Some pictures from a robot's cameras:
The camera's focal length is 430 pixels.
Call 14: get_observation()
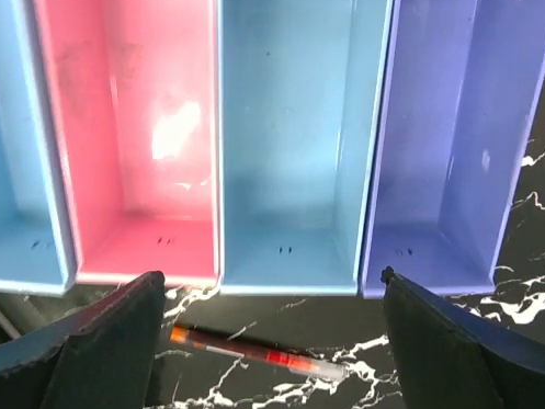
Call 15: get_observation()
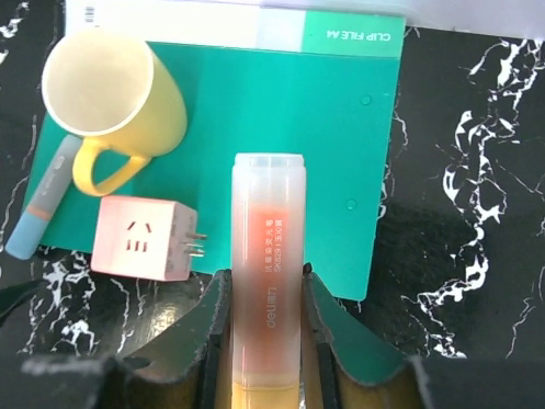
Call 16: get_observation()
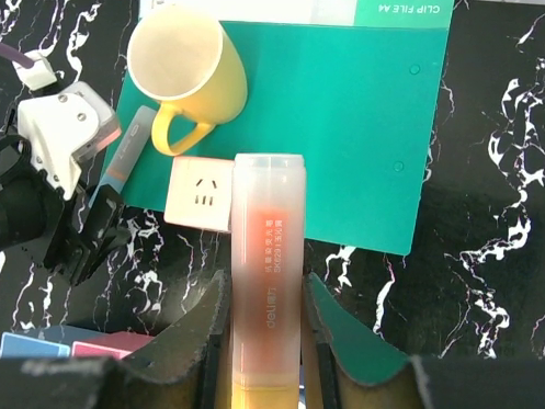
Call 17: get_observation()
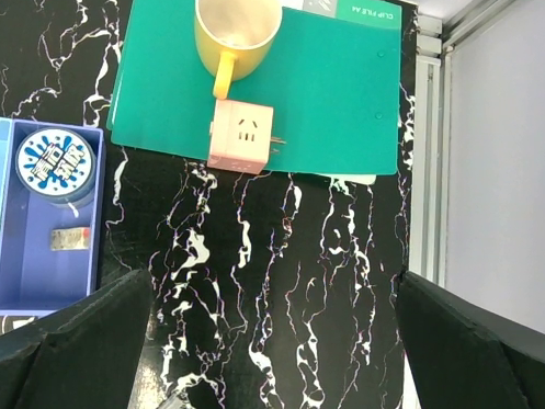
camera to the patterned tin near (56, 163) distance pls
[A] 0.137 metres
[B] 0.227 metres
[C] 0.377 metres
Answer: C
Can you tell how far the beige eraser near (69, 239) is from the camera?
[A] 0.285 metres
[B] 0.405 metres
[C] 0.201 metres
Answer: B
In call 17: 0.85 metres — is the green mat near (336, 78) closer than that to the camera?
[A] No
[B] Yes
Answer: B
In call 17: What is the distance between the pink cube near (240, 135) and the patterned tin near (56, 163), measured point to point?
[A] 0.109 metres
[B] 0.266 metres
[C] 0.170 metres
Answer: C
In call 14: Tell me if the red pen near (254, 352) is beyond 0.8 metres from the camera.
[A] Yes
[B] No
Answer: B
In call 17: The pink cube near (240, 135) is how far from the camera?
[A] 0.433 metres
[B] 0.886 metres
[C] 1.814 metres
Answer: A
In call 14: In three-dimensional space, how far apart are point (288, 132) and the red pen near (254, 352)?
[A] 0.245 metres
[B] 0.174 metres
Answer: B
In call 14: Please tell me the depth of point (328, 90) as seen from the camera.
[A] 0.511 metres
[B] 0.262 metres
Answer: B
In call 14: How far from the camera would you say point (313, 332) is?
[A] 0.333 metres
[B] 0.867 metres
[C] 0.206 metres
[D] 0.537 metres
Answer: A
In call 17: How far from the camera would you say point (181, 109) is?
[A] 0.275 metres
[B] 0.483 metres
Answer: B
